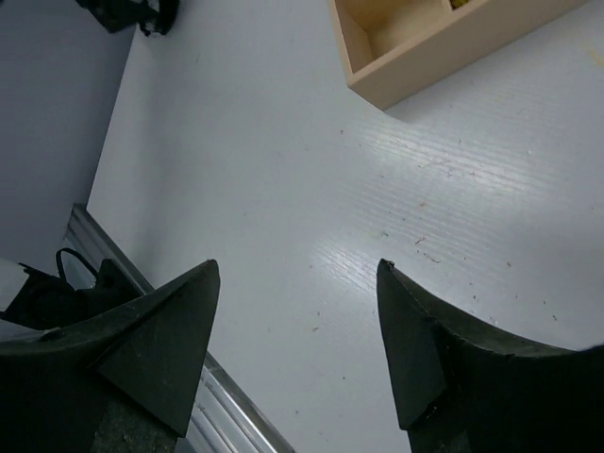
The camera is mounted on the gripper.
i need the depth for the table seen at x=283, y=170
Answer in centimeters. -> 37.9 centimeters
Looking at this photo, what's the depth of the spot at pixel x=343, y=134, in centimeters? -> 33.7 centimeters
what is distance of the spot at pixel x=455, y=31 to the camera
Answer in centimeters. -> 23.3 centimeters
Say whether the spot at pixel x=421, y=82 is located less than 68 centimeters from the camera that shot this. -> Yes
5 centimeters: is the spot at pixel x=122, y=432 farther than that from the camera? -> Yes
